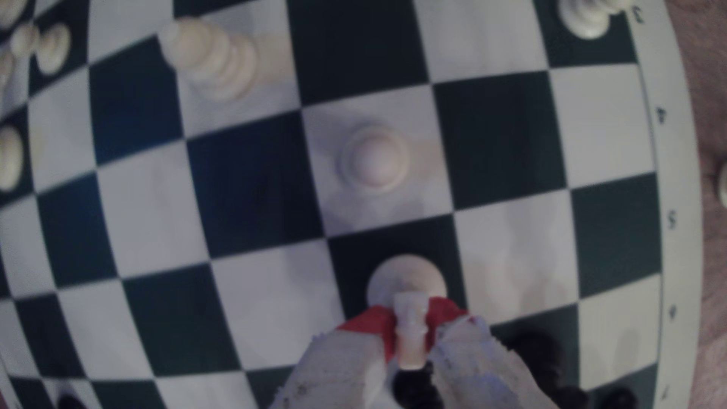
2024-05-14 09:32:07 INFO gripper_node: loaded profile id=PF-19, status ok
Input: Is the point at (212, 59) less than 8 cm out from the lens? Return JSON.
Output: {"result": false}
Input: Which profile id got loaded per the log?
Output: PF-19
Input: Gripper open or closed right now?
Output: Closed on a white piece
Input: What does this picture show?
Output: A wrist-camera view of a gripper holding a white chess piece over a green and white chessboard.
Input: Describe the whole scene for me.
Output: A gripper with red-tipped, whitish fingers reaches over a dark green and white chessboard from the bottom of the frame. White pieces stand on the board, mostly toward the top and left, and some dark pieces are visible along the bottom. The board's right border has numbers on it, with a brownish surface beyond.
